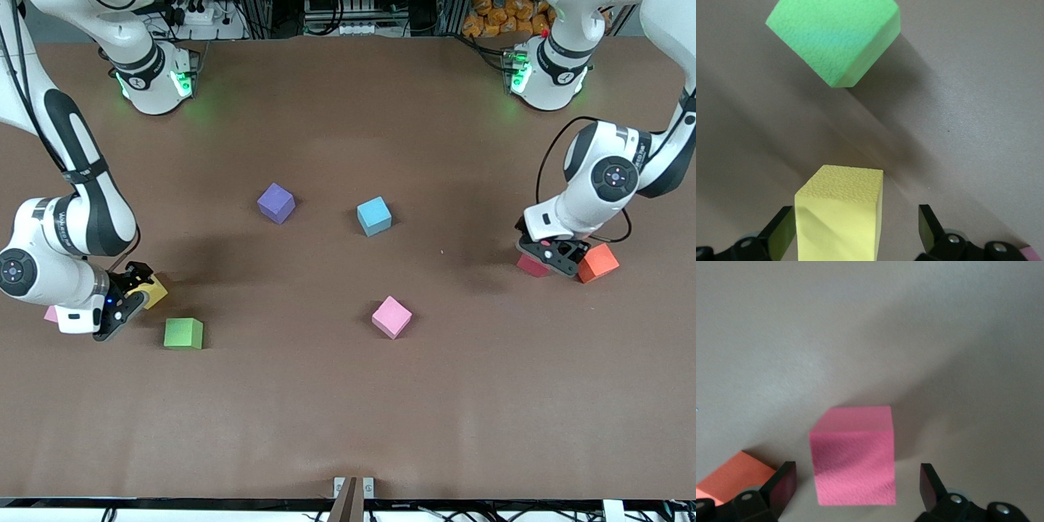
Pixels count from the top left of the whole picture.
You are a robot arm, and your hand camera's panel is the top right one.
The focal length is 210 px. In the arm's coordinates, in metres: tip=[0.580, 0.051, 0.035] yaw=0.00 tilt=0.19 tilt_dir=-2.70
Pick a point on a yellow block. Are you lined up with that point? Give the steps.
Yellow block: pixel (840, 215)
Spot straight below the gripper: (857, 207)
Error right in the image ≈ -0.007 m
Error up in the image ≈ 0.007 m (measured in the arm's xy plane; from this camera angle, the point appears below the landing spot)
Image right, in the arm's axes = (cos(yaw), sin(yaw)) = (cos(0.00), sin(0.00)) = (1.000, 0.000)
Image up, in the arm's axes = (-sin(yaw), cos(yaw)) = (0.000, 1.000)
Move = error right · image right + error up · image up = -0.007 · (1.000, 0.000) + 0.007 · (0.000, 1.000) = (-0.007, 0.007) m
New position = tip + move = (0.580, 0.051) + (-0.007, 0.007) = (0.573, 0.058) m
Length of the move = √((-0.007)² + 0.007²) = 0.010 m
Lined up (within 0.02 m)? 0.010 < 0.02, so yes
